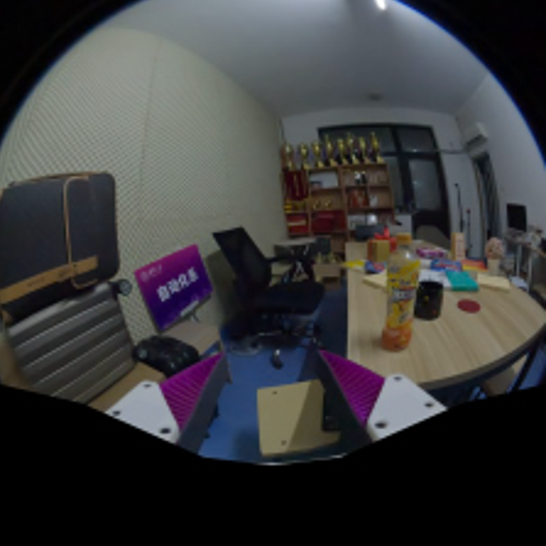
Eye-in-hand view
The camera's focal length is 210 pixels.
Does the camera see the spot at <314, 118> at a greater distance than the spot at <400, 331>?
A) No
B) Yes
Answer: B)
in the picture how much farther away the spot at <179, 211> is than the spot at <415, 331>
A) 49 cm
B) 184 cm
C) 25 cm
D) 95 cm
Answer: D)
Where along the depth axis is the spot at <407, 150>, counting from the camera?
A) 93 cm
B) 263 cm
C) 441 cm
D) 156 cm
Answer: B)
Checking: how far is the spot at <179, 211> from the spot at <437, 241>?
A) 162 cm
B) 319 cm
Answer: B)
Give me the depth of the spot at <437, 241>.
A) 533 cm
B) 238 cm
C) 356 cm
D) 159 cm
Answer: B)
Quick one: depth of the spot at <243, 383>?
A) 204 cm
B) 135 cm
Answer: B)
